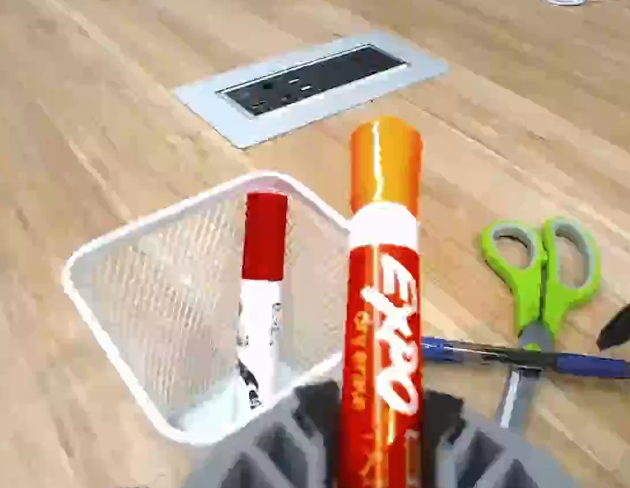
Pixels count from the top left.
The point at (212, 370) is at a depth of 27.2 cm.
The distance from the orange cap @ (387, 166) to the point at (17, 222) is 33.8 cm.
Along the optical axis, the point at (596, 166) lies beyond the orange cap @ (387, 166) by 30.4 cm.
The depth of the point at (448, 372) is 29.3 cm.
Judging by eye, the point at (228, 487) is 8.6 cm from the camera.
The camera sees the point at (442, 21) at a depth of 65.4 cm.
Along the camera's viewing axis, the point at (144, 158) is 44.0 cm out.
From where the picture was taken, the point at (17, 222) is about 38.7 cm away.
